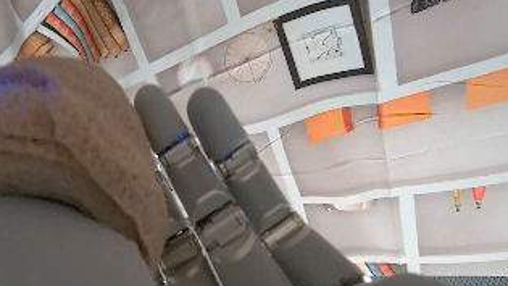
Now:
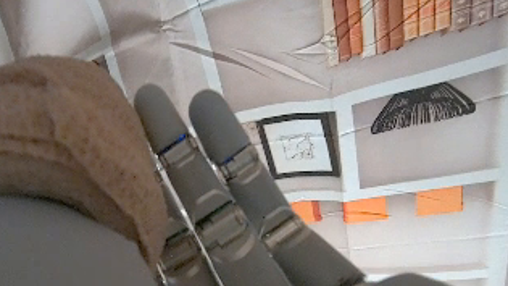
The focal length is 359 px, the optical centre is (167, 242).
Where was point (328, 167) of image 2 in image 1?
[359, 63]
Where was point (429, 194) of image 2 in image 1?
[483, 80]
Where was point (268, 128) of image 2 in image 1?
[288, 26]
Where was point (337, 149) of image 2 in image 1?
[370, 39]
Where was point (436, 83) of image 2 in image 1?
out of view
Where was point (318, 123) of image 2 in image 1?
[346, 10]
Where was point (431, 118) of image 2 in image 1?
out of view
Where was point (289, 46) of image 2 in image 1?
out of view
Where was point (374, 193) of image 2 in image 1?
[415, 88]
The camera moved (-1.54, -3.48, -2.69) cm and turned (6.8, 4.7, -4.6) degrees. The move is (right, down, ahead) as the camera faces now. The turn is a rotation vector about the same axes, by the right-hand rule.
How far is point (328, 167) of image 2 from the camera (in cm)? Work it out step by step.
Match in image 1: (359, 63)
Lens distortion: small, but non-square pixels can throw off triangulation
Depth by eye ≈ 55.3 cm
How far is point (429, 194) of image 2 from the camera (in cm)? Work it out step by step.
Match in image 1: (483, 80)
Lens distortion: small, but non-square pixels can throw off triangulation
Depth by eye ≈ 52.6 cm
